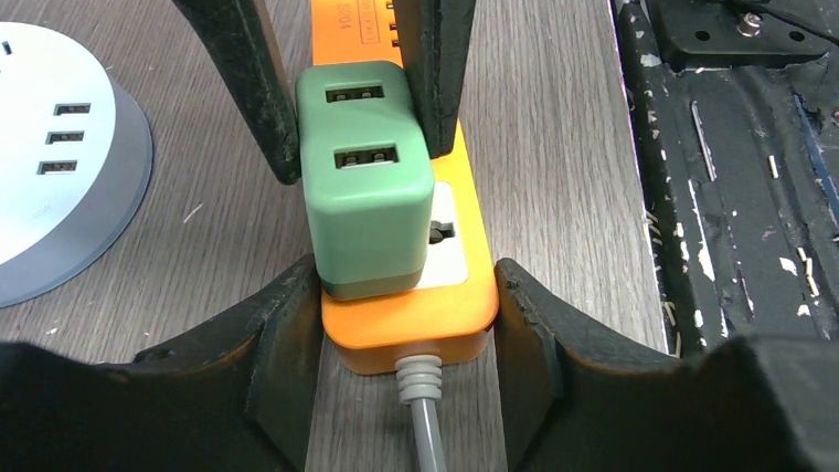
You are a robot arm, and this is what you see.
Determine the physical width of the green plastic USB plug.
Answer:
2.5 cm
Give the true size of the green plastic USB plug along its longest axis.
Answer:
5.6 cm
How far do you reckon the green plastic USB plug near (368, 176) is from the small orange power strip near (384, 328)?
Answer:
4.9 cm
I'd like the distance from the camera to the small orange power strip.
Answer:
12.3 cm
